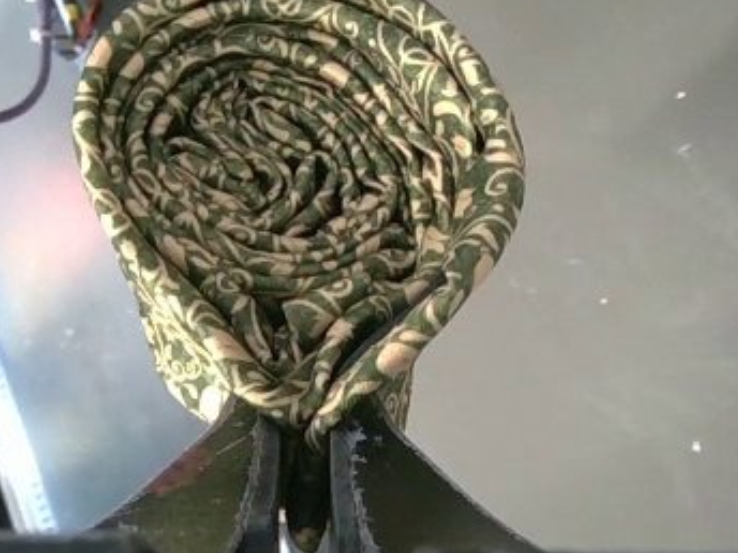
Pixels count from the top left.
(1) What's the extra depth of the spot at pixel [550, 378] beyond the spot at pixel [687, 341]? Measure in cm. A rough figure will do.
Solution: 4 cm
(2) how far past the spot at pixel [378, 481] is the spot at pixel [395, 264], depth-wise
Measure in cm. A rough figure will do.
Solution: 3 cm
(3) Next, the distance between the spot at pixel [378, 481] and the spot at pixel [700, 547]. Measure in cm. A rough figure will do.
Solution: 23 cm
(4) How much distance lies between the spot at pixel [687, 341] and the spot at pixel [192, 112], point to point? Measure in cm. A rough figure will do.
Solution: 20 cm
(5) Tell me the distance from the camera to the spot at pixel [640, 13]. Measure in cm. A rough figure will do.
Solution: 26 cm
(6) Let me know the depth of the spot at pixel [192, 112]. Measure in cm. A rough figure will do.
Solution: 13 cm
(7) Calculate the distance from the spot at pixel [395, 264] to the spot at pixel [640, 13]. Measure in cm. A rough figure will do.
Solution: 18 cm
